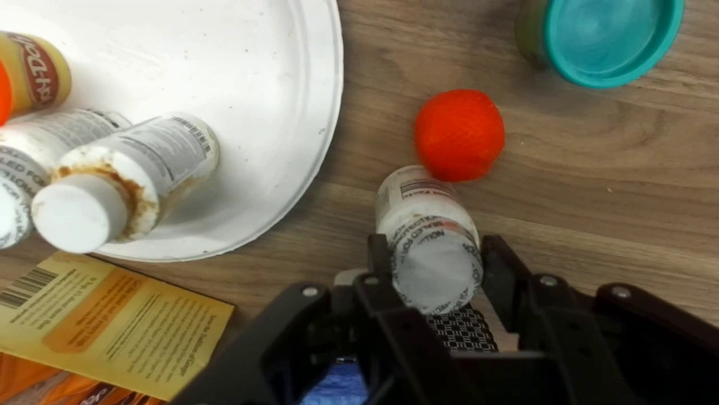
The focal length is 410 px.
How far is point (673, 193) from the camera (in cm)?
23.9
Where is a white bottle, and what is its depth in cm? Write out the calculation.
Location: (128, 175)
Endpoints: (108, 137), (146, 234)
Span in pixels = sqrt((146 - 108)**2 + (234 - 137)**2) = 104 px
Physical span ~ 4.0 cm
Distance from the camera = focal length * physical span / span in pixels = 410 * 4.0 / 104 = 15.8 cm
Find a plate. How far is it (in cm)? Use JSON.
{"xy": [231, 61], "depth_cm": 21.3}
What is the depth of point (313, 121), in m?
0.206
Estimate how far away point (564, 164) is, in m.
0.233
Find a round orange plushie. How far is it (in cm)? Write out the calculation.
Location: (458, 125)
Endpoints: (457, 89), (461, 180)
Span in pixels = sqrt((461 - 457)**2 + (180 - 89)**2) = 91 px
Physical span ~ 4.3 cm
Distance from the camera = focal length * physical span / span in pixels = 410 * 4.3 / 91 = 19.4 cm
